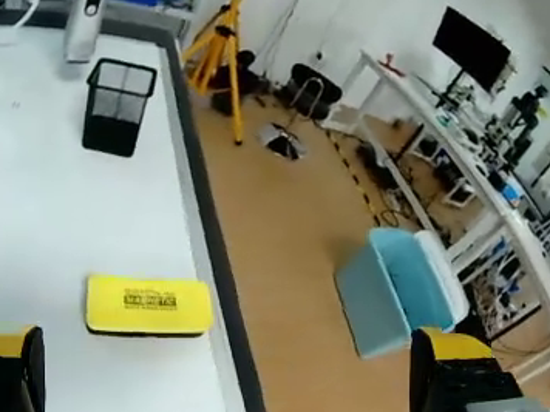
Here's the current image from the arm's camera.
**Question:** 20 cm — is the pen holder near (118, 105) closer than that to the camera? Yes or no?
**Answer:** No.

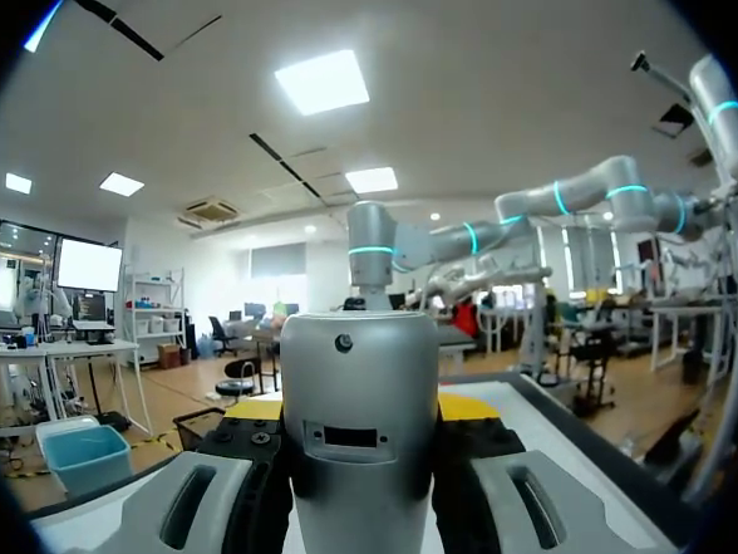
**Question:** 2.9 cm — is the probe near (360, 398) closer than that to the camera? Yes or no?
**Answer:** No.

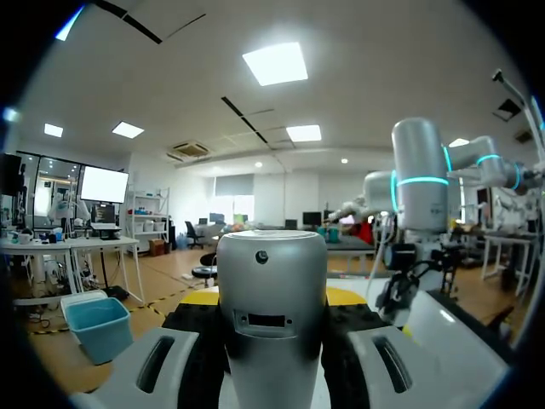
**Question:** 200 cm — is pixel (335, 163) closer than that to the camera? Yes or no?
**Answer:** No.

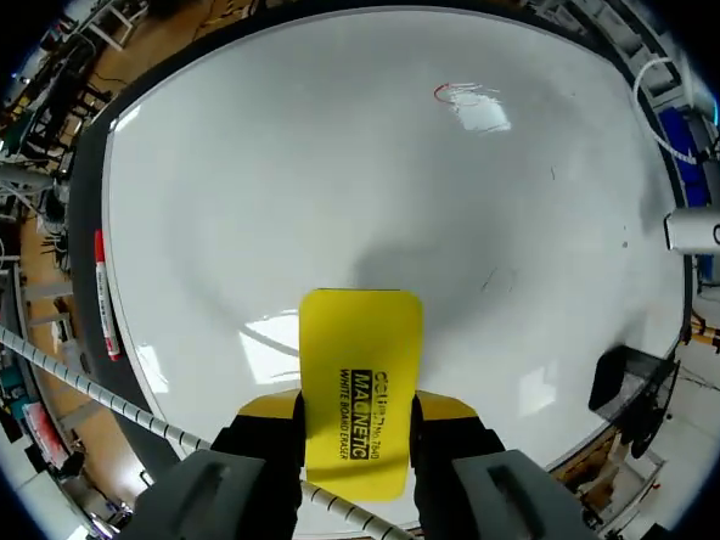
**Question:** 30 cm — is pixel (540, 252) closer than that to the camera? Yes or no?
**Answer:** Yes.

